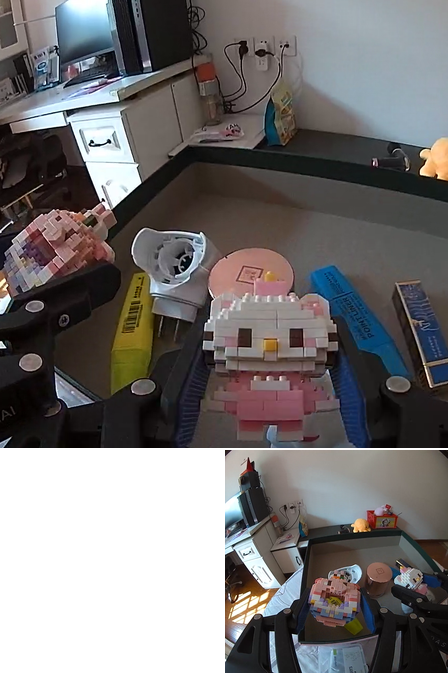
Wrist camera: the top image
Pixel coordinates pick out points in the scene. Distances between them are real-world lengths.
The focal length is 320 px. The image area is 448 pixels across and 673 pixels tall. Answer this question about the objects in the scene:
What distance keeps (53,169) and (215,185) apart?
1.55 m

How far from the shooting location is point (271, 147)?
112.2cm

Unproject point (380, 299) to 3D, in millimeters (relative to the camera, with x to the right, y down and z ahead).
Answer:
(106, 51, 197)

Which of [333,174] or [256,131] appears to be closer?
[333,174]

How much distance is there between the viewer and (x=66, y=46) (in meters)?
1.34

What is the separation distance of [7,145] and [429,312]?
1.75 meters

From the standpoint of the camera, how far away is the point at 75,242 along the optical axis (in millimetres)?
134

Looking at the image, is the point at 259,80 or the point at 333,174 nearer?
the point at 333,174

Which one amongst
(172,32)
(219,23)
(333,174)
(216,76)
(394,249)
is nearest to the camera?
(394,249)

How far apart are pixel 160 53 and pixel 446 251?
111.2 centimetres

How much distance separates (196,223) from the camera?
0.29 meters

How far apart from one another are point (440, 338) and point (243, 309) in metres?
0.13

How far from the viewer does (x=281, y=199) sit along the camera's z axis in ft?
0.96

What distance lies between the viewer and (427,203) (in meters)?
0.22

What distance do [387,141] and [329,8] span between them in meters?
0.54

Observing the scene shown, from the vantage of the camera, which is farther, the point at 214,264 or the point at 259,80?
the point at 259,80

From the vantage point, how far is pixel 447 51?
2.584 feet

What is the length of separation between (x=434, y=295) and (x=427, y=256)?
0.134ft

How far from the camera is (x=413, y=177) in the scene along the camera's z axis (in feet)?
0.72

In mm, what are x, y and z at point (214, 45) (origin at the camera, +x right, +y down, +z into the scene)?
(-62, -743, 1201)

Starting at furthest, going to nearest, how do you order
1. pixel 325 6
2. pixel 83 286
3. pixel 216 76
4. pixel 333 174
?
pixel 216 76, pixel 325 6, pixel 333 174, pixel 83 286

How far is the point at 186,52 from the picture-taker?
3.777 feet

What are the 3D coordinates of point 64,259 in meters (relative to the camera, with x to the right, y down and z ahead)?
(-0.068, 0.014, 0.126)
